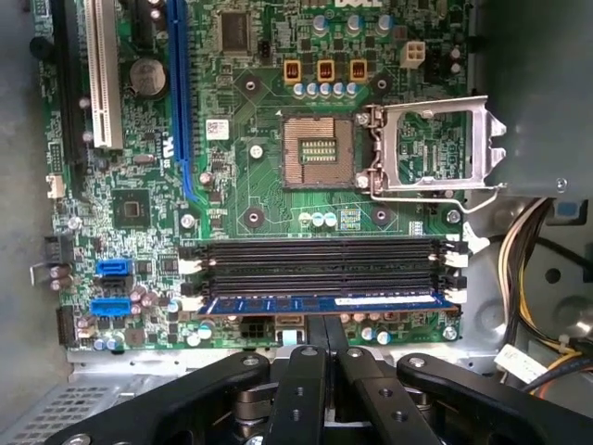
Operator: I'd like the distance from the camera to the point at [503, 330]. (in m) Digits only.
Robot: 0.238
Operator: is the ram located at [324, 302] closer than 0.49m to the camera
Robot: yes
Operator: Can you estimate how far the ram located at [324, 302] is from the green motherboard located at [233, 185]? (in m) Digits only.
Robot: 0.085
Operator: Estimate the camera's range to the green motherboard located at [233, 185]. (in m) Digits only.
Robot: 0.215
Operator: Say the depth of the point at [236, 369]. (in m) Digits only.
Robot: 0.106
Operator: Say the depth of the point at [483, 129]. (in m) Digits only.
Robot: 0.188
Operator: What is the depth value of the point at [275, 146]? (in m) Digits only.
Robot: 0.213
